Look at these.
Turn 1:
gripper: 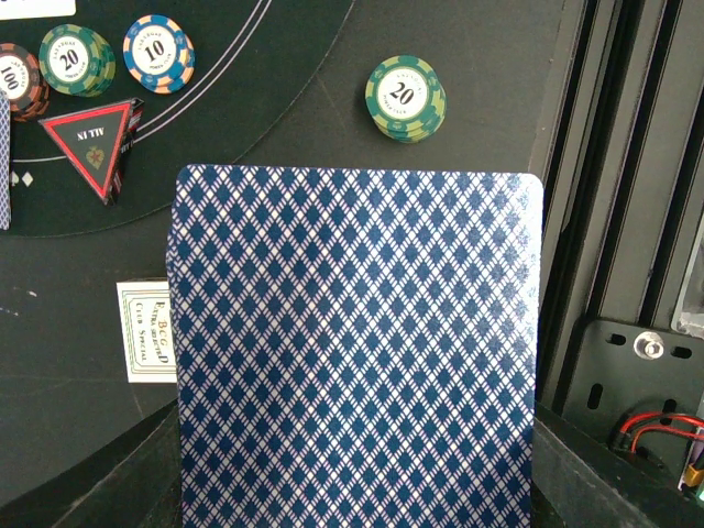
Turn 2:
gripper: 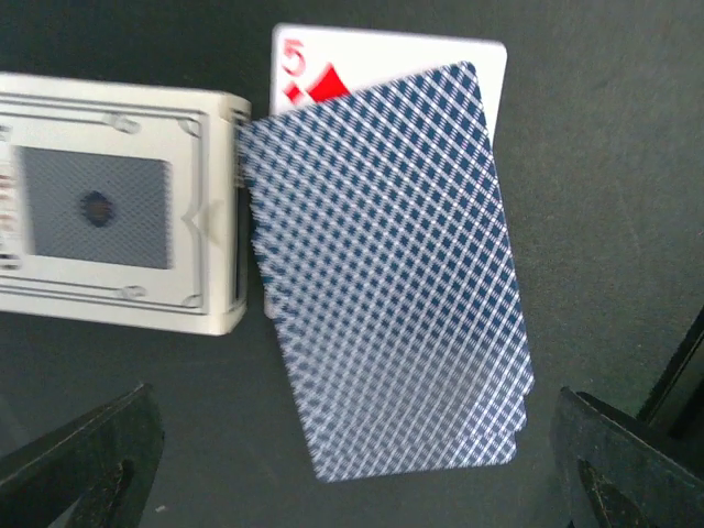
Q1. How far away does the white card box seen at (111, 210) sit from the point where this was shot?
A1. ~111 millimetres.

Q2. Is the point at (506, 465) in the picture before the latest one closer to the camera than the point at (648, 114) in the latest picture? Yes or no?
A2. Yes.

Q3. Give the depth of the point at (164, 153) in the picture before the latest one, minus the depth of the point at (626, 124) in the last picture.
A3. 154 millimetres.

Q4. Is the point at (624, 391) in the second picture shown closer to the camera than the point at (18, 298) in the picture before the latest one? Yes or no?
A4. Yes.

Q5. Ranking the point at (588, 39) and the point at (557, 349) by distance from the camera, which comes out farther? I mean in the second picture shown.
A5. The point at (557, 349).

